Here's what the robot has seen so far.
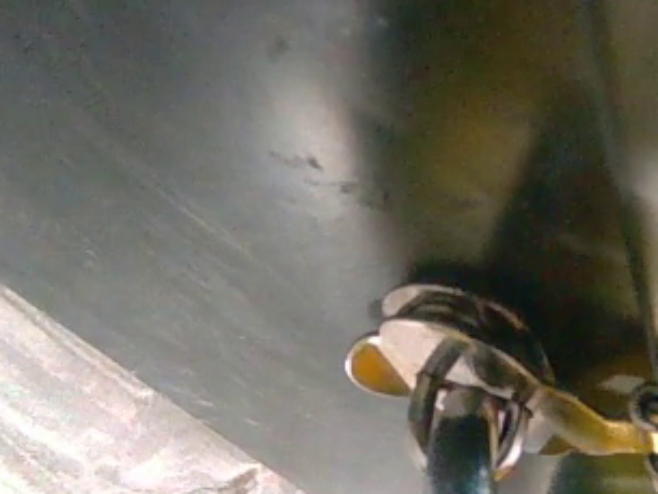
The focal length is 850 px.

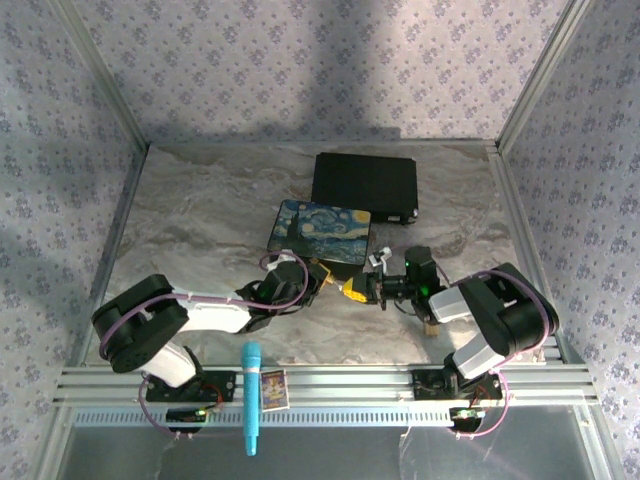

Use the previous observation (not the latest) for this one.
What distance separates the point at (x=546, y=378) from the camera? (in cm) 7.4
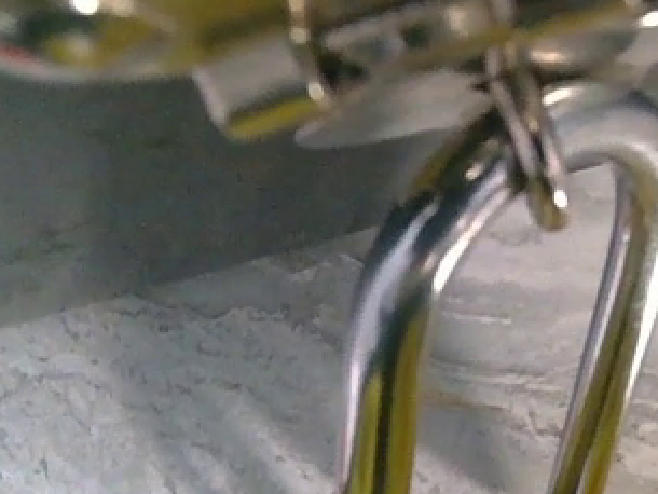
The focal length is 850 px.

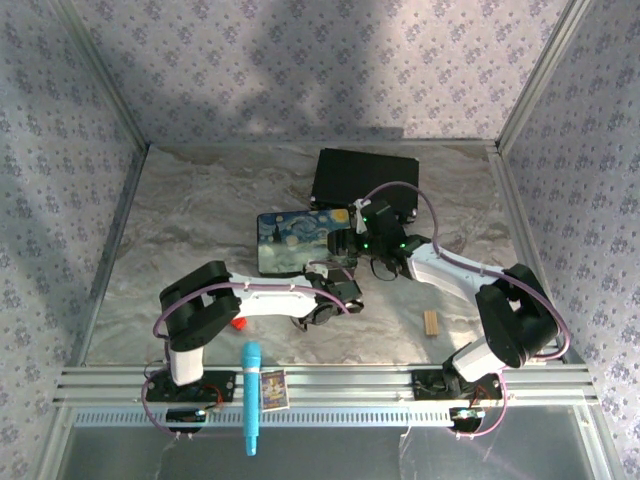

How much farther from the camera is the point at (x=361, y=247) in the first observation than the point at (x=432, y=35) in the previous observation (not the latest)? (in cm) 2.1
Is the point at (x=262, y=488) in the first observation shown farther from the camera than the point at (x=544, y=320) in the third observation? yes
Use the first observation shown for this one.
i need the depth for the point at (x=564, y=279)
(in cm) 6.4
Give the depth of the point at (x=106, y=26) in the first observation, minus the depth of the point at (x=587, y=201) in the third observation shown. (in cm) -3.6
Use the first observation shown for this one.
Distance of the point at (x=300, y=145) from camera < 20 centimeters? yes
